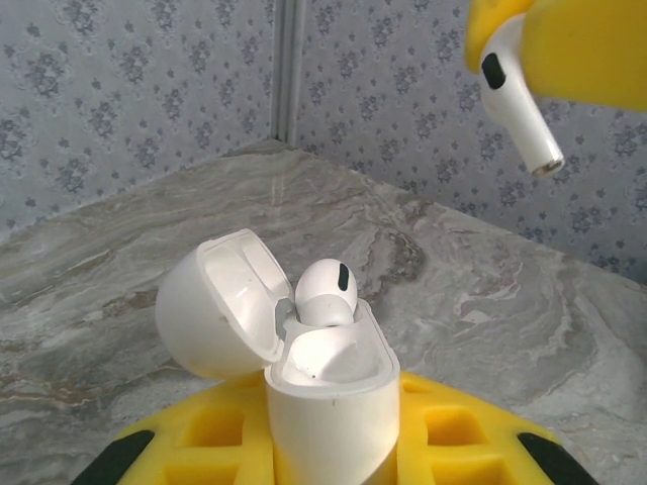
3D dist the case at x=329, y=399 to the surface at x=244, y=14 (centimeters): 75.3
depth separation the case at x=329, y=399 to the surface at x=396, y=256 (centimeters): 47.7
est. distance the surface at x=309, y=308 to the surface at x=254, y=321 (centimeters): 2.3
